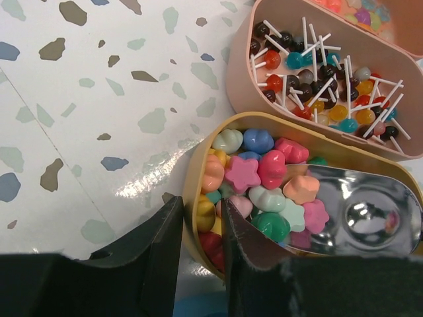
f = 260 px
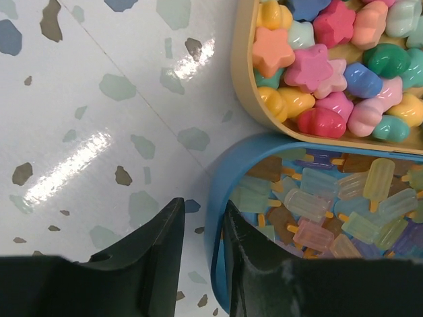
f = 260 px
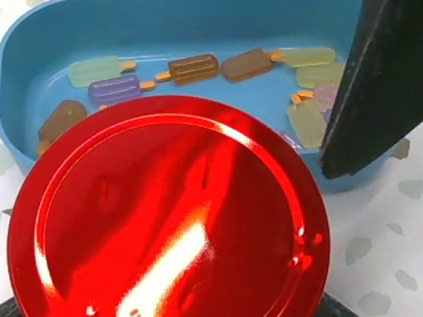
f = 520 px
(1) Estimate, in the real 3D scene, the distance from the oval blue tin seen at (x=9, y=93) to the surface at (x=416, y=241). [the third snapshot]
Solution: 8 inches
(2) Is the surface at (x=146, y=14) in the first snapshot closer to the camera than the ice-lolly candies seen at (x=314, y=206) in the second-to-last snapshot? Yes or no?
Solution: no
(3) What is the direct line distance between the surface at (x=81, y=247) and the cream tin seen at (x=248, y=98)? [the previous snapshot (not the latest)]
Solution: 5 inches
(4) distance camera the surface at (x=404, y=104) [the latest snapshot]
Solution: 5 inches
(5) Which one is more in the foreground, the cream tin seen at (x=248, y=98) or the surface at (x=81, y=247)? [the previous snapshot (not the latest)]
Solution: the cream tin seen at (x=248, y=98)
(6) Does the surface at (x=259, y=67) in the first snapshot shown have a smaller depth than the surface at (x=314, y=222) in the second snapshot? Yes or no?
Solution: no
